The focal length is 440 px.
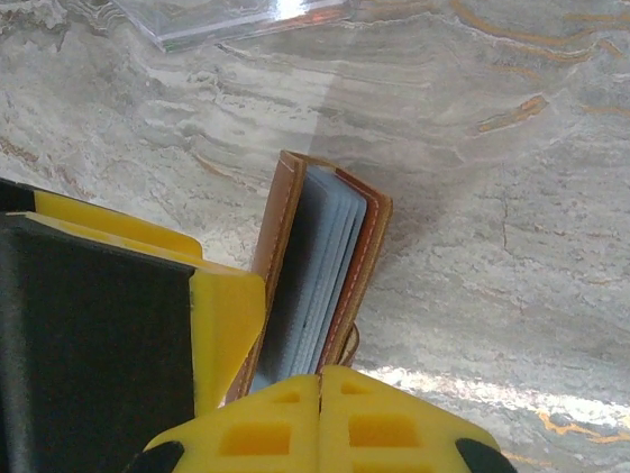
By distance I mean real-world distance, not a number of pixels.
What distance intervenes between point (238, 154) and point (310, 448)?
0.17 meters

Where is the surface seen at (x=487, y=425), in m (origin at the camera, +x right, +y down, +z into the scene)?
(0.069, 0.075, 0.175)

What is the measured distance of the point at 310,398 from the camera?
0.255ft

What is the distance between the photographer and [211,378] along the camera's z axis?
3.78 inches

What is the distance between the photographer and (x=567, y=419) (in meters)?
0.16

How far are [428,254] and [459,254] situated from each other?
1.2 cm

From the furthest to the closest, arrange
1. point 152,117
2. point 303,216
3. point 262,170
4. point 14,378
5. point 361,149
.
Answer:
point 152,117
point 262,170
point 361,149
point 303,216
point 14,378

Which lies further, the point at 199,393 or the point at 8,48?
the point at 8,48

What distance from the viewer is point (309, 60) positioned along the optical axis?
189 millimetres

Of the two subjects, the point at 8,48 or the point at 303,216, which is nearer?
the point at 303,216

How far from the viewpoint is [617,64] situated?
5.68 inches

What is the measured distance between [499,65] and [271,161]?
102 millimetres

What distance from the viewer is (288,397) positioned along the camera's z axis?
79 millimetres

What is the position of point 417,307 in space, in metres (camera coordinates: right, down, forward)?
(0.042, 0.029, 0.181)

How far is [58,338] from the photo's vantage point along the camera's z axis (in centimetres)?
7.7

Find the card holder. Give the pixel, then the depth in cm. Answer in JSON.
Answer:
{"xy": [318, 261], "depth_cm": 13.0}

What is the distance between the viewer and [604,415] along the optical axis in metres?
0.16

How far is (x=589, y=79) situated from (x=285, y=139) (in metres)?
0.12
